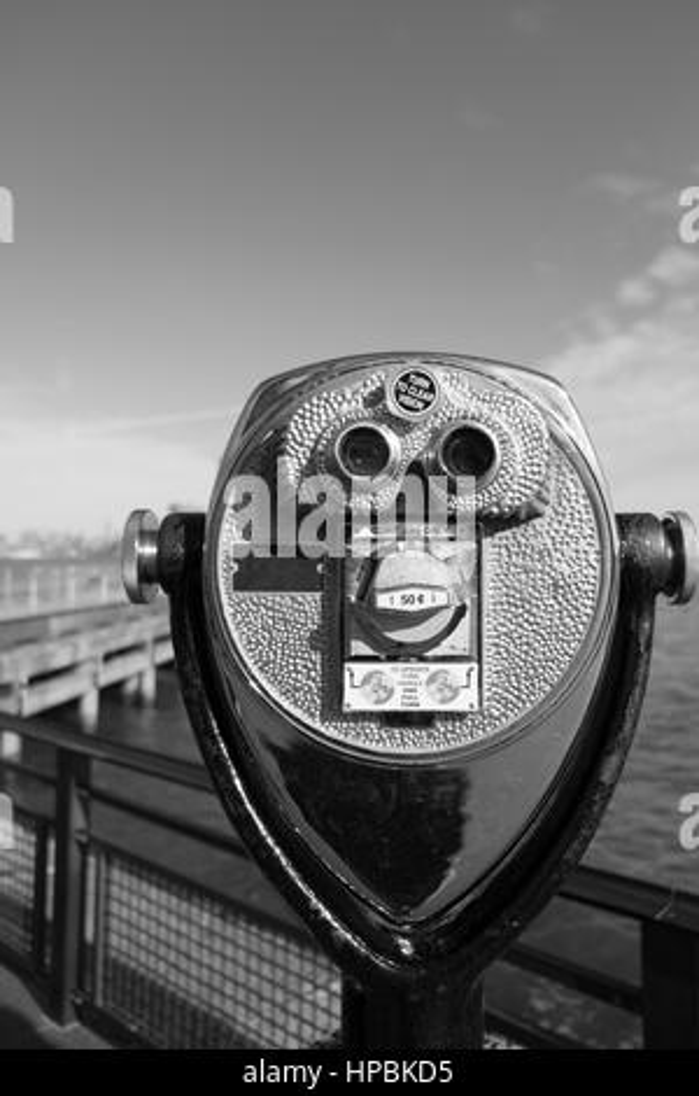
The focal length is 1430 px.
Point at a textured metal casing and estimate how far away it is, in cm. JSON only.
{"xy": [518, 553], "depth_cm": 91.0}
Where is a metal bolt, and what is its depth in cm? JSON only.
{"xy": [140, 558], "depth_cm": 96.3}
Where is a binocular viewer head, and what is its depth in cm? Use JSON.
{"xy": [411, 553], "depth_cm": 87.8}
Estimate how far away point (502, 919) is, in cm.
92.5
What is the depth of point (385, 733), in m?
0.903
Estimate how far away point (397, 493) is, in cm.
90.0
